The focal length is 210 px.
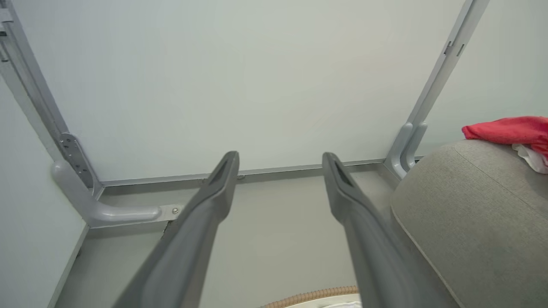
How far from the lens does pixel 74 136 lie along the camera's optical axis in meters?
0.462

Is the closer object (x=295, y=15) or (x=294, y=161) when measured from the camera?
(x=295, y=15)

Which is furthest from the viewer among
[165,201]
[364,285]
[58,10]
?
[165,201]

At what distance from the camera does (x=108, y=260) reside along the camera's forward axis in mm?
473

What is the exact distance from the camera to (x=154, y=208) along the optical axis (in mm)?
505

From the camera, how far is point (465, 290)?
0.359 m

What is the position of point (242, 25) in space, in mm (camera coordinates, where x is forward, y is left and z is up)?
(423, 66, 248)

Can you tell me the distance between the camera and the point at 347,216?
7.8 centimetres

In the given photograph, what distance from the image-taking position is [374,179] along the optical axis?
807 mm

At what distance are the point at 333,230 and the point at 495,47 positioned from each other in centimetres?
76.2

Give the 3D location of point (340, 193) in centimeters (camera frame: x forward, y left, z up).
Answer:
(8.3, -2.6, -1.9)

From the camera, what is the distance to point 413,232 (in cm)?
47.1

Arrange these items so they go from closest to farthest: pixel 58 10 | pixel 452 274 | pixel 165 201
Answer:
pixel 58 10 → pixel 452 274 → pixel 165 201

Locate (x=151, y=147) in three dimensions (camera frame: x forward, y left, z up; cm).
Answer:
(53.4, 32.0, -0.4)

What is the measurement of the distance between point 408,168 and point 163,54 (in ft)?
2.846

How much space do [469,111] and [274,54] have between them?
788 millimetres

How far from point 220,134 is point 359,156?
1.650ft

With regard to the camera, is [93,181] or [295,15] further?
[93,181]

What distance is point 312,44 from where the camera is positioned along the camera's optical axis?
481 millimetres

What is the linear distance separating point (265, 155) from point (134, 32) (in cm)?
43.1

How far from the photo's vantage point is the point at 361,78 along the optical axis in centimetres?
56.8

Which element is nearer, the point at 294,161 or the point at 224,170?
the point at 224,170

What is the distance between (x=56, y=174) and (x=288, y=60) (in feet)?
1.710
